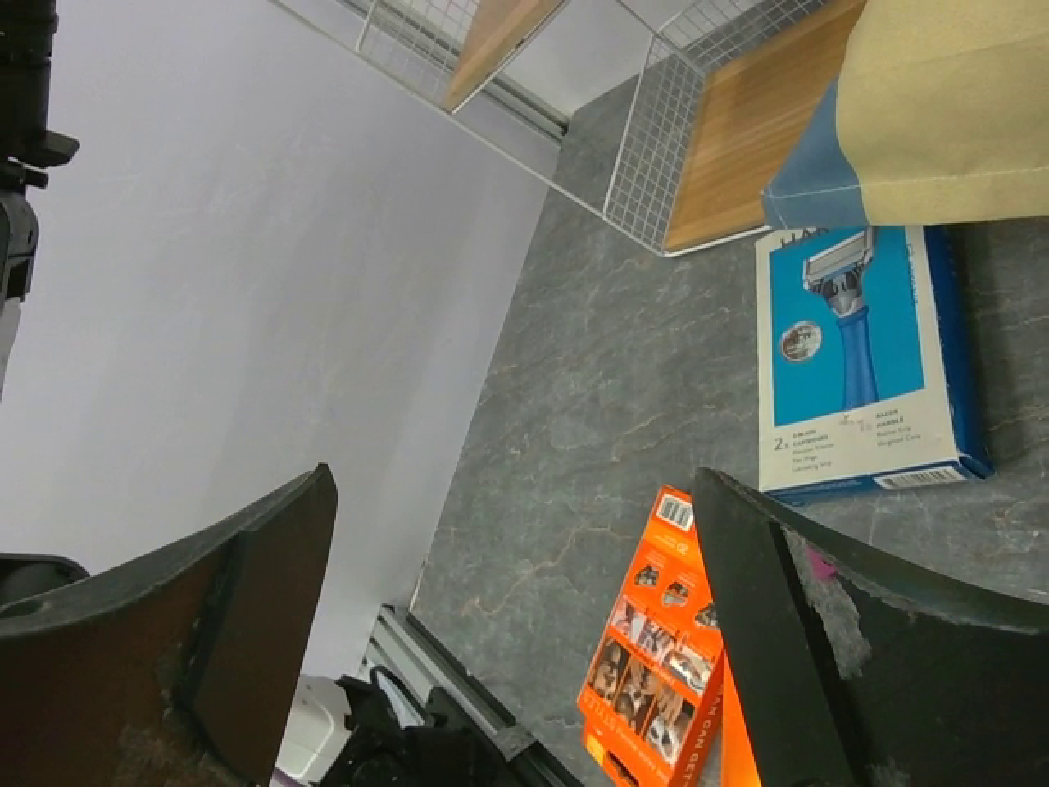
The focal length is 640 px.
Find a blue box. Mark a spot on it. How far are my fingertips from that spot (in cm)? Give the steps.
Where the fingertips would meet: pixel (513, 484), depth ≈ 14.9 cm
Blue box: pixel (864, 373), depth ≈ 35.8 cm
Ahead = object depth − fingertip depth = 35.8 − 14.9 = 20.9 cm
Right of the fingertips ≈ 19.5 cm
Down from the fingertips ≈ -3.3 cm
Distance = √(ahead² + right² + down²) = √(20.9² + 19.5² + (-3.3)²) = 28.8 cm
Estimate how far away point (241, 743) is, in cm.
10.0
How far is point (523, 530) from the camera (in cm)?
64.3
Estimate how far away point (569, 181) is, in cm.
82.5
